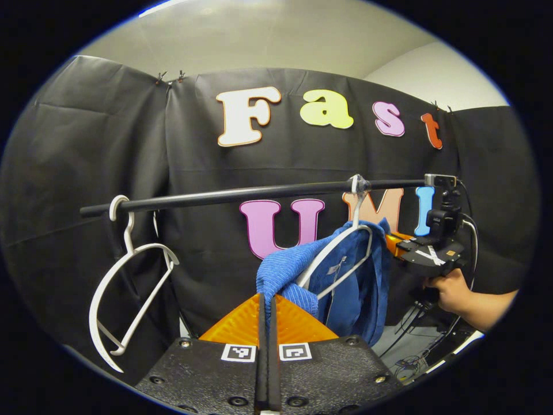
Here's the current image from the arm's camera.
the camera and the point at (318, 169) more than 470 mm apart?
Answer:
Yes
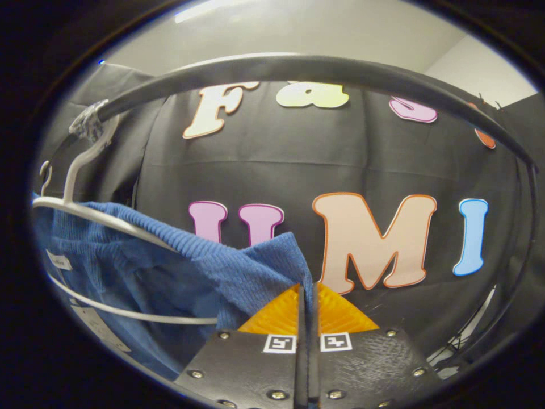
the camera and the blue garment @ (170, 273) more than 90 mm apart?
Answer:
Yes
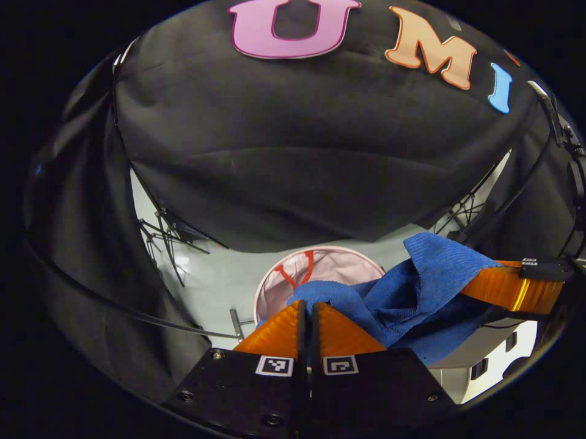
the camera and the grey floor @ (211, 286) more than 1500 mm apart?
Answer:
No
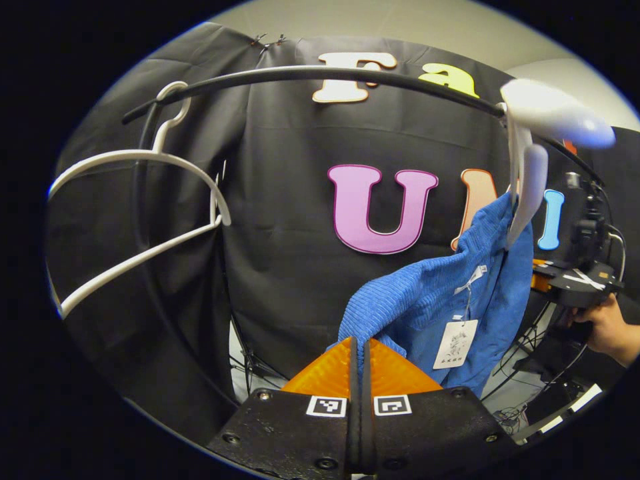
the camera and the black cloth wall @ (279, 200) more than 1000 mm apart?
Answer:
No
